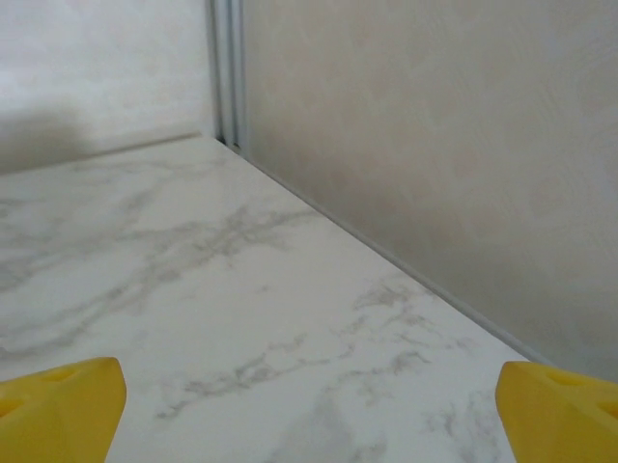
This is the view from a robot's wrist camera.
Looking through the camera, the surface at column 133, row 208 is about 36 cm away.
Of the surface at column 249, row 446 and the surface at column 524, row 139, the camera is closer to the surface at column 249, row 446.
By my estimate, the surface at column 139, row 356 is 23 cm from the camera.
Depth-wise, of the surface at column 55, row 89 and the surface at column 336, row 339, the nearer is the surface at column 336, row 339.
By my estimate, the surface at column 344, row 419 is 20 cm from the camera.
